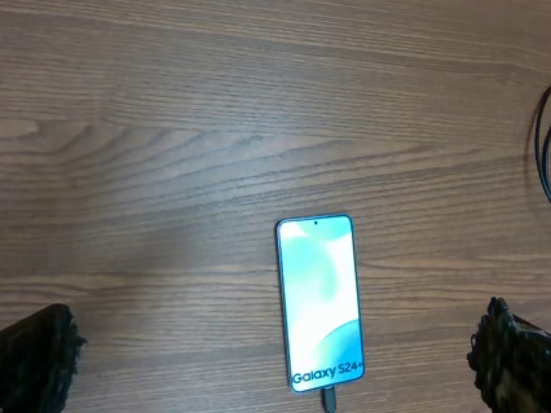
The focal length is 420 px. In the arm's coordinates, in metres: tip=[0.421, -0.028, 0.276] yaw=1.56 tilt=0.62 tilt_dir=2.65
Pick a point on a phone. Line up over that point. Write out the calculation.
Phone: at (316, 242)
Spot straight below the gripper: (177, 244)
Gap right in the image ≈ 0.126 m
Gap up in the image ≈ 0.001 m
Image right, in the arm's axes = (cos(yaw), sin(yaw)) = (cos(1.56), sin(1.56)) = (0.011, 1.000)
Image up, in the arm's axes = (-sin(yaw), cos(yaw)) = (-1.000, 0.011)
Move = gap right × image right + gap up × image up = 0.126 × (0.011, 1.000) + 0.001 × (-1.000, 0.011) = (0.000, 0.126) m
Goal = tip + move = (0.421, -0.028) + (0.000, 0.126) = (0.421, 0.098) m
Distance to move = √(0.000² + 0.126²) = 0.126 m
Lined up already (within 0.02 m)? 0.126 ≥ 0.02, so no
